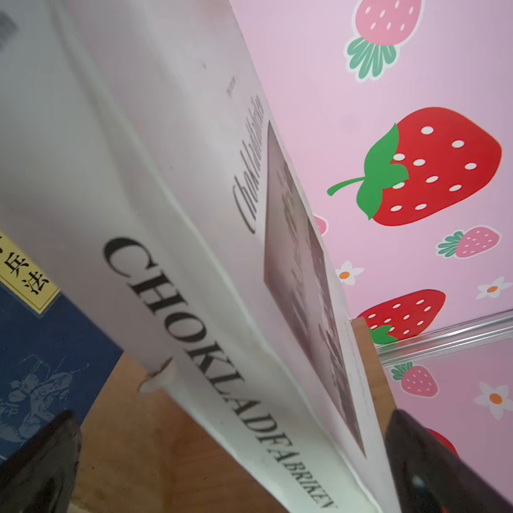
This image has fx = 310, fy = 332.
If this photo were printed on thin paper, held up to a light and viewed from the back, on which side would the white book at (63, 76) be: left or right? right
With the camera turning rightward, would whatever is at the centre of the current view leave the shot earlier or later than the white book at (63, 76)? later
